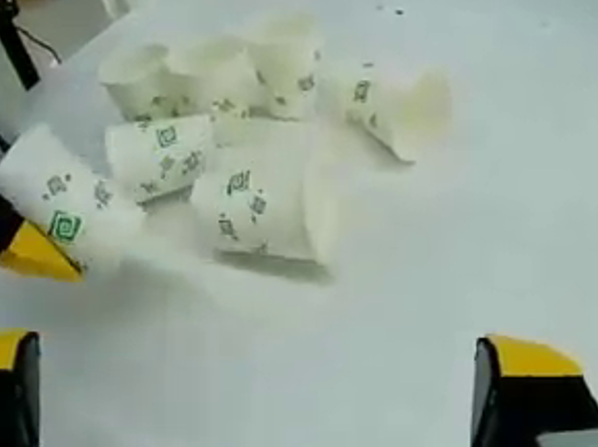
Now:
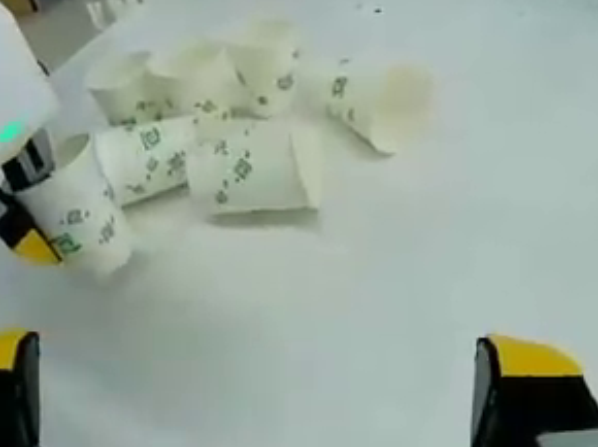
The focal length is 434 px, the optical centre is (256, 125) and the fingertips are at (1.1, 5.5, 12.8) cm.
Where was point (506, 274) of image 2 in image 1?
[520, 288]
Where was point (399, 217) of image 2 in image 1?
[416, 228]
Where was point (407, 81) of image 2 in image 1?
[430, 88]
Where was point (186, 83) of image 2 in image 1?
[204, 80]
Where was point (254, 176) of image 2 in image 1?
[273, 181]
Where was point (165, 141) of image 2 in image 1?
[182, 139]
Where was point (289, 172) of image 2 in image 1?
[306, 178]
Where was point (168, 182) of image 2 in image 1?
[182, 181]
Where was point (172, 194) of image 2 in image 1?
[186, 194]
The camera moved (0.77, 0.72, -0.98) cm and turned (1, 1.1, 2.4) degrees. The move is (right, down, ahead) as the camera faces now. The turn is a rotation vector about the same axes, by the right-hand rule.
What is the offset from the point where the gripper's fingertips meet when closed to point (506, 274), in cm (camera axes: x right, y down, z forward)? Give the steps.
Match in image 1: (520, 288)
Lens distortion: too large to triangulate
Depth by eye ≈ 23.3 cm
Right of the camera ≈ 16.0 cm
Down from the camera ≈ 9.6 cm
From the fingertips = (right, down, depth) − fingertips = (16.0, 9.6, 23.3) − (1.1, 5.5, 12.8) = (14.9, 4.1, 10.5) cm
Between the fingers? no
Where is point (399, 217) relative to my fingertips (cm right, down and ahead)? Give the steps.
Match in image 1: (416, 228)
Lens distortion: too large to triangulate
Depth by eye ≈ 29.5 cm
Right of the camera ≈ 10.2 cm
Down from the camera ≈ 6.6 cm
From the fingertips = (right, down, depth) − fingertips = (10.2, 6.6, 29.5) − (1.1, 5.5, 12.8) = (9.1, 1.1, 16.7) cm
Between the fingers? no
